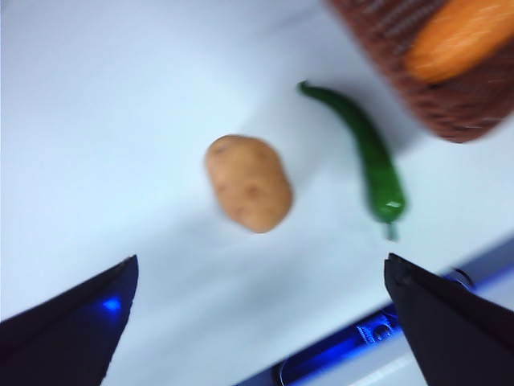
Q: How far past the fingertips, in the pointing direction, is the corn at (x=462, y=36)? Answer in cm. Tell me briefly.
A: About 16cm along the axis.
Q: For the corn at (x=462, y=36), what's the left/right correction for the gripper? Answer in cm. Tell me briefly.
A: Maybe 14cm right.
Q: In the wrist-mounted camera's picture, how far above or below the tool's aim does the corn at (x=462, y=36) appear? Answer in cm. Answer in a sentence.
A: Shift 8cm up to line up.
